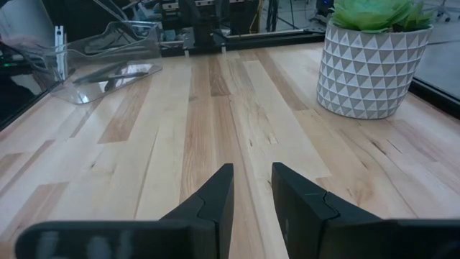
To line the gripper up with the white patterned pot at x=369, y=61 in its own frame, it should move 17.3 cm to the right and 3.3 cm up.
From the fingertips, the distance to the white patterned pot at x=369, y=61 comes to 28.4 cm.
